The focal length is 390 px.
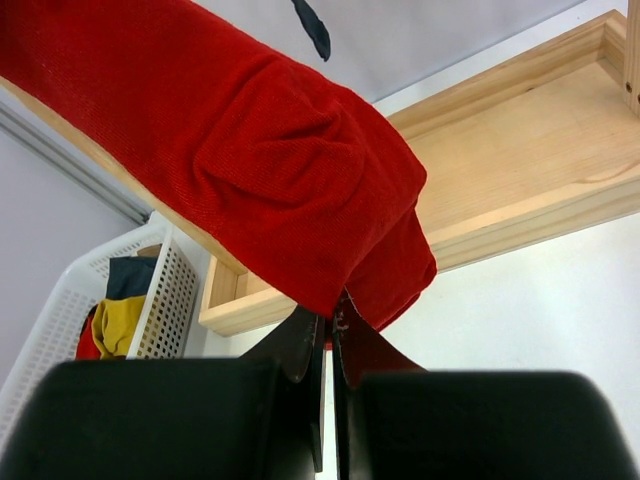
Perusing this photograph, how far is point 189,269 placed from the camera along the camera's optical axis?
0.598 meters

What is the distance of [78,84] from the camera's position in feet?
0.318

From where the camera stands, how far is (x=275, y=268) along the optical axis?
0.330ft

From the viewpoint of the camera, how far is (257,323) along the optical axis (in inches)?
19.62

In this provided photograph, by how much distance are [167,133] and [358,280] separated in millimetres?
75

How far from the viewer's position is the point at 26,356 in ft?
1.859

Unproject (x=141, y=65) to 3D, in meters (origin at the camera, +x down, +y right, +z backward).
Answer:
(-0.046, -0.048, -0.102)

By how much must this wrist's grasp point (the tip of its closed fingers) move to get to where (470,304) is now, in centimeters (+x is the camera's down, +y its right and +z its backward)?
(4.4, 14.2, -23.4)

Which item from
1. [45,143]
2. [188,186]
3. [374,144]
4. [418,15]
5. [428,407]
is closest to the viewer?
[428,407]

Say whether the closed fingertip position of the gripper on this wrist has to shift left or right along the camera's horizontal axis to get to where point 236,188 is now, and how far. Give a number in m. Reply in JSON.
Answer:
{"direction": "left", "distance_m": 0.023}

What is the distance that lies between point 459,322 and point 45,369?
1.943ft

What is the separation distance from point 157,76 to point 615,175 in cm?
36.9

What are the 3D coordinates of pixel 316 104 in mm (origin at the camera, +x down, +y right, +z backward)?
(-39, -2, -111)

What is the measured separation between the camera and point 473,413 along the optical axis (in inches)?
1.23

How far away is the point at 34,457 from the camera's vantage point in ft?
0.098

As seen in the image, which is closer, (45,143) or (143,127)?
(143,127)

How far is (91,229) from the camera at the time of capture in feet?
2.633

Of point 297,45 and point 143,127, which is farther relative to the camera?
point 297,45

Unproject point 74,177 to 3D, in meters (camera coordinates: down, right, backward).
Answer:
(-0.130, -0.515, -0.794)

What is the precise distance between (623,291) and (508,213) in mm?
111

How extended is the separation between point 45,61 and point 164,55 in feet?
0.092

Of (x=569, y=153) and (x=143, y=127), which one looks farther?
(x=569, y=153)

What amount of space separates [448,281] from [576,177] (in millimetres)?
168

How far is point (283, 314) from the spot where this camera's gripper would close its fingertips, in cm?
34.4

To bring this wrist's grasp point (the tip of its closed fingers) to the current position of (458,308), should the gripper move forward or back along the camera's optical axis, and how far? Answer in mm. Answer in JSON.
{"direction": "forward", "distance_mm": 238}

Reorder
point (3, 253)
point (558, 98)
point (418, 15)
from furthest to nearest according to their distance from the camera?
point (3, 253)
point (418, 15)
point (558, 98)

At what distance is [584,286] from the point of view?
339 mm
